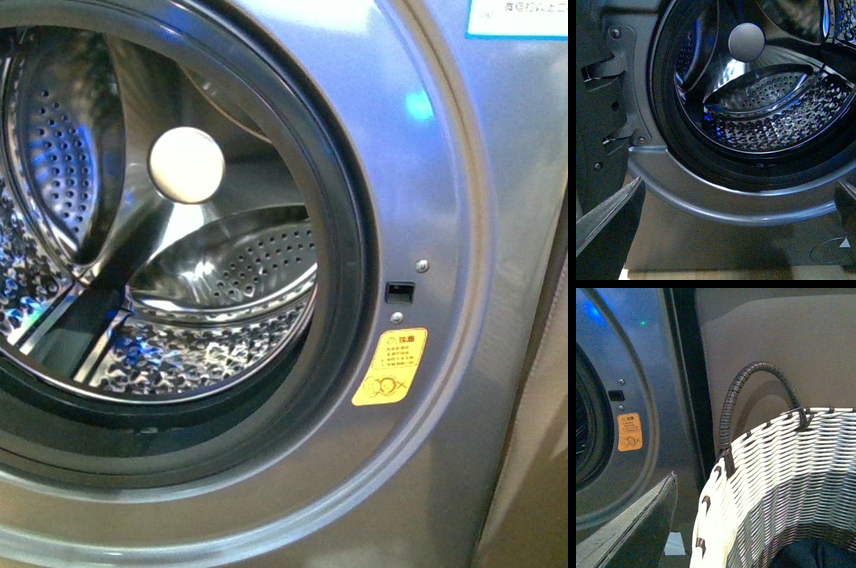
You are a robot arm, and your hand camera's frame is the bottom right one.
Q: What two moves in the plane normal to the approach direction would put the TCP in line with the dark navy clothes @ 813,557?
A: Right 109 mm, down 387 mm
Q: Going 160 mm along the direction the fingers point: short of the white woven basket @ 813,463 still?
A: Yes
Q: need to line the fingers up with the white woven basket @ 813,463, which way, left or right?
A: Right
